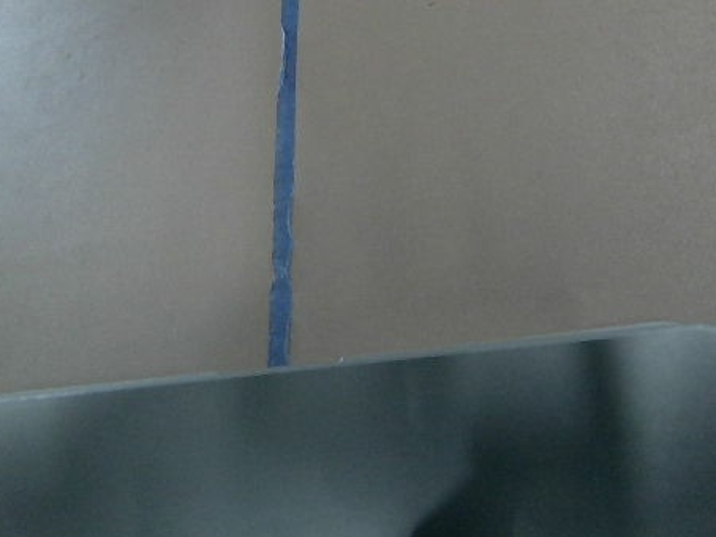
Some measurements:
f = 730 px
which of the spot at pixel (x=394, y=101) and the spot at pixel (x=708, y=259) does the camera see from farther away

the spot at pixel (x=394, y=101)

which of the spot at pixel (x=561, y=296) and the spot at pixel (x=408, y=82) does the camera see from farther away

the spot at pixel (x=408, y=82)

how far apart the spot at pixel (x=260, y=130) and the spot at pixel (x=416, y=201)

9.4cm

